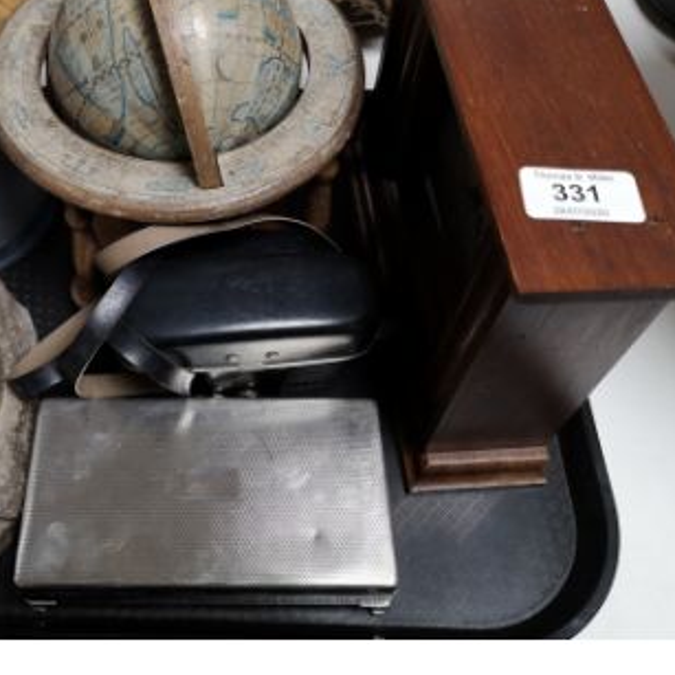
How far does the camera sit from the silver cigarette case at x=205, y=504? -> 0.568 m
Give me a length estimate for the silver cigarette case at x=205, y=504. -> 0.178 m
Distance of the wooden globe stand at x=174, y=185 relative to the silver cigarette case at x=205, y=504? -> 0.158 m
